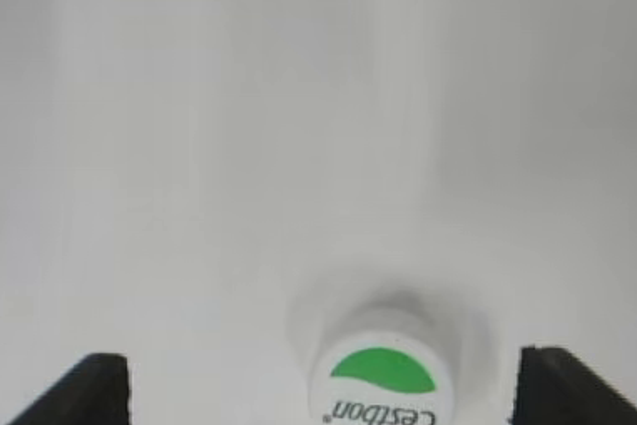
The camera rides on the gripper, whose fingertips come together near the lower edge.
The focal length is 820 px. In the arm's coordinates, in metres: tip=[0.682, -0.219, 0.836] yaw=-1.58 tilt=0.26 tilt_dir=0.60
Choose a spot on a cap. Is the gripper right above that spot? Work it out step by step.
Cap: at (385, 380)
Where the gripper would land: (352, 320)
Offset right in the image ≈ 0.007 m
Offset up in the image ≈ -0.012 m
Image right, in the arm's axes = (cos(yaw), sin(yaw)) = (cos(-1.58), sin(-1.58)) = (-0.009, -1.000)
Image up, in the arm's axes = (-sin(yaw), cos(yaw)) = (1.000, -0.009)
Move = offset right × image right + offset up × image up = 0.007 × (-0.009, -1.000) + (-0.012) × (1.000, -0.009) = (-0.012, -0.007) m
Goal = tip + move = (0.682, -0.219) + (-0.012, -0.007) = (0.670, -0.226) m
Length of the move = √((-0.012)² + (-0.007)²) = 0.014 m
Lined up (within 0.02 m)? 0.014 < 0.02, so yes
